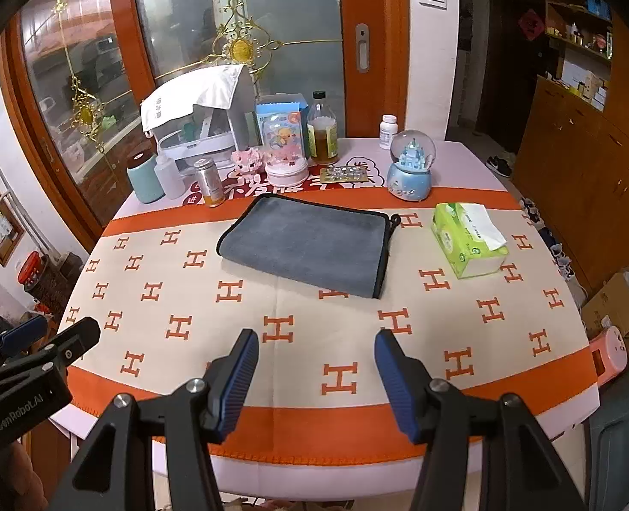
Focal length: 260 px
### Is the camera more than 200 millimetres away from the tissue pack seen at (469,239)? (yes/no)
Yes

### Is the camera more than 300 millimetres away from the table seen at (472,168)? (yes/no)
Yes

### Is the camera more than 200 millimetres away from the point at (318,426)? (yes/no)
Yes

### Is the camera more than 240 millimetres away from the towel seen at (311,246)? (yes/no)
Yes

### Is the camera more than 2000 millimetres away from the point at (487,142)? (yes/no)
Yes

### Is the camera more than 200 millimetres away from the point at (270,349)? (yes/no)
Yes

